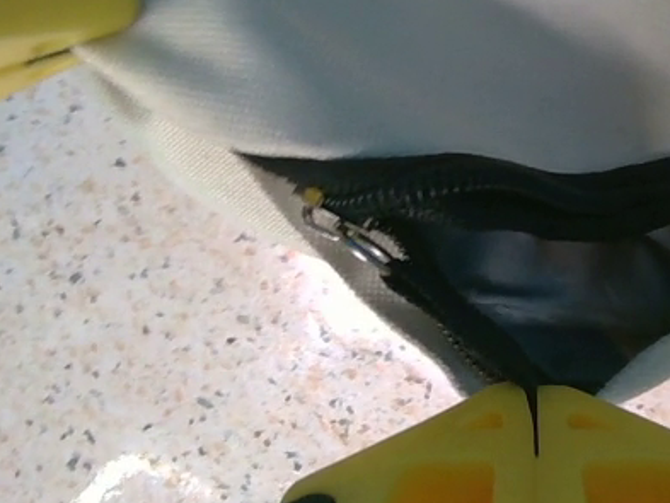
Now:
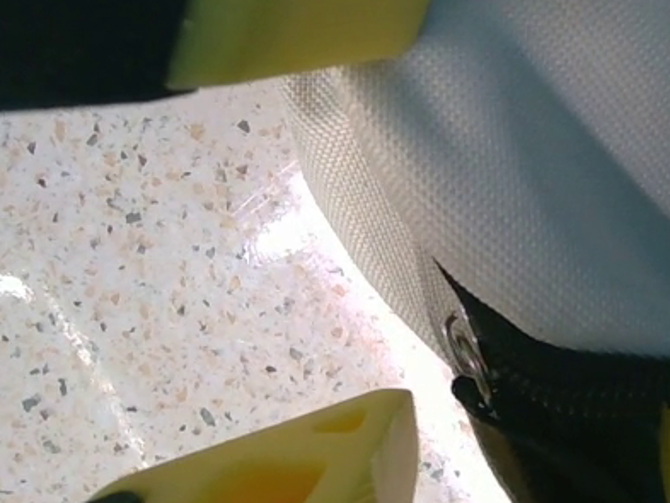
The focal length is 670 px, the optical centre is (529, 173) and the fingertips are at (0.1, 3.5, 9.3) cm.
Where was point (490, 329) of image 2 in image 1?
[306, 180]
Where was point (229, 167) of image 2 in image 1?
[125, 201]
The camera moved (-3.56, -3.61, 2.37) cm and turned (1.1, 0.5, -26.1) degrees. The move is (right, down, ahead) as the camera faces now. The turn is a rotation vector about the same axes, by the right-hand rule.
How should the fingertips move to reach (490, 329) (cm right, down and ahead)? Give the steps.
In image 1: (306, 180)
Lens distortion: small
Without the rotation = (306, 180) rotated by (-1.1, -0.5, 26.1) degrees = (317, 92)
Shift in y = 92 - 329 = -237 px
Pixels from centre = 92 - 173 = -81 px
Depth = (focal length × move down - pixels from centre × move ahead) / shift = (670 × (-3.61) - (-81) × 2.37) / (-237) = (-2418.7 - (-191.97)) / (-237) = -2226.73 / (-237) = 9.4 cm
Right of the camera = (x - centre x) × depth / focal length = (490 - 529) × 9.4 / 670 = -0.5 cm
Down from the camera = (y - centre y) × depth / focal length = (329 - 173) × 9.4 / 670 = 2.2 cm
Offset = (right, down, depth) - fingertips = (-0.5, 2.2, 9.4) - (0.1, 3.5, 9.3) = (-0.6, -1.3, 0.1) cm
Is that point where the fingertips would close? maybe
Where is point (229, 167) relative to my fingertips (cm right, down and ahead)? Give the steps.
In image 1: (125, 201)
Lens distortion: small
Without the rotation = (125, 201) rotated by (-1.1, -0.5, 26.1) degrees = (144, 31)
Shift in y = 31 - 167 = -136 px
Pixels from centre = 31 - 173 = -142 px
Depth = (focal length × move down - pixels from centre × move ahead) / shift = (670 × (-3.61) - (-142) × 2.37) / (-136) = (-2418.7 - (-336.54)) / (-136) = -2082.16 / (-136) = 15.3 cm
Right of the camera = (x - centre x) × depth / focal length = (229 - 529) × 15.3 / 670 = -6.9 cm
Down from the camera = (y - centre y) × depth / focal length = (167 - 173) × 15.3 / 670 = -0.1 cm
Offset = (right, down, depth) - fingertips = (-6.9, -0.1, 15.3) - (0.1, 3.5, 9.3) = (-7.0, -3.6, 6.0) cm
Is that point where the fingertips would close? no
